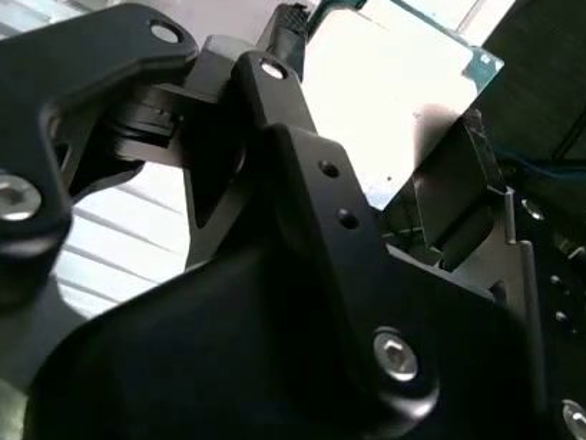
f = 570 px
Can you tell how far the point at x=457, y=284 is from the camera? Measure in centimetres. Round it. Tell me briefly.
The estimated depth of the point at x=457, y=284 from the camera is 10 cm.
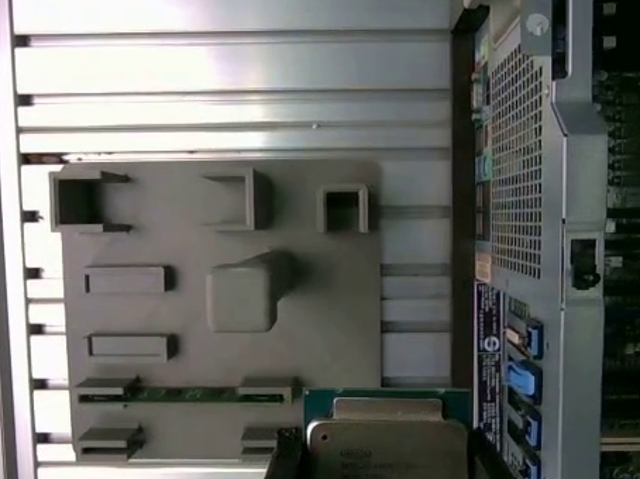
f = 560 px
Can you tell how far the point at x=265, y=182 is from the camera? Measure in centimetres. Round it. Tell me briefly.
The estimated depth of the point at x=265, y=182 from the camera is 37 cm.
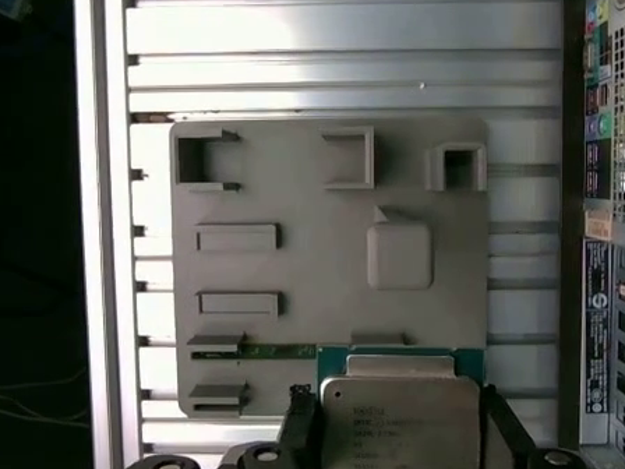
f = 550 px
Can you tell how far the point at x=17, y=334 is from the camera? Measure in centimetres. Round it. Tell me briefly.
The estimated depth of the point at x=17, y=334 from the camera is 130 cm.
